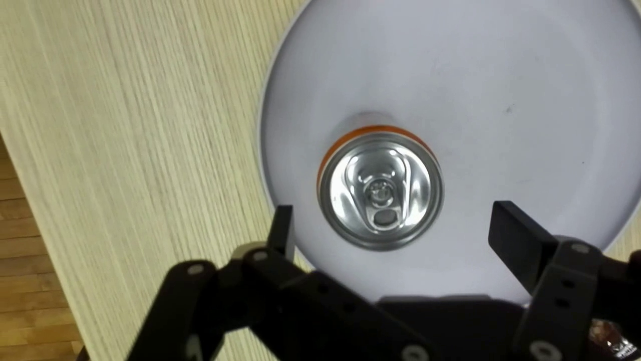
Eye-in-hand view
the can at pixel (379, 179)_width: 6 cm
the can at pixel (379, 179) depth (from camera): 16 cm
